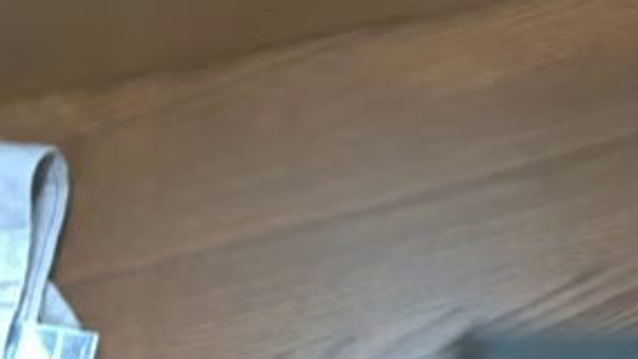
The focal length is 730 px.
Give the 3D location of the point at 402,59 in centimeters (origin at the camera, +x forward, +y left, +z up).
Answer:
(60.5, -7.0, 10.1)

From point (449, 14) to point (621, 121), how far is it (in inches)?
6.74

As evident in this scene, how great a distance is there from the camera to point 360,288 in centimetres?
50.8

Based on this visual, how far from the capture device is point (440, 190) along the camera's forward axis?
546mm

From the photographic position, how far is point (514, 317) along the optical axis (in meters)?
0.498

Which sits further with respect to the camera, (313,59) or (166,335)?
(313,59)

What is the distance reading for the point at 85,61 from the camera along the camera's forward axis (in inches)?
22.20

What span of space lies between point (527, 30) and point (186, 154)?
1.013ft

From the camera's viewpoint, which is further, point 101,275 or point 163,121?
point 163,121

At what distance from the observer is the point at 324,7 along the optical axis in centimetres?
58.1

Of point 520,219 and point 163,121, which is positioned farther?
point 163,121

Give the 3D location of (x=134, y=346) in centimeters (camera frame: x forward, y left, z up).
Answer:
(48.8, 12.2, -11.1)

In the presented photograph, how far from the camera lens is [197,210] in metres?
0.536

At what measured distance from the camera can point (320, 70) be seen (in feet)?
1.966

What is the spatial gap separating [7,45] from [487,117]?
0.363 metres

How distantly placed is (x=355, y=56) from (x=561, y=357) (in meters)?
0.288

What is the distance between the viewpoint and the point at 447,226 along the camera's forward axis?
531mm

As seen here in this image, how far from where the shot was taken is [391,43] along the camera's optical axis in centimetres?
61.3

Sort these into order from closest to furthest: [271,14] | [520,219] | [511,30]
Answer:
[520,219] < [271,14] < [511,30]

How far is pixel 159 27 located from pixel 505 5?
0.299m

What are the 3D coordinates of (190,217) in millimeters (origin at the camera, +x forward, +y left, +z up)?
(534, 93, -28)

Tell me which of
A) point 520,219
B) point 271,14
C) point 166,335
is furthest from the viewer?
point 271,14

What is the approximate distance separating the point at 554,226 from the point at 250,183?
0.749 feet
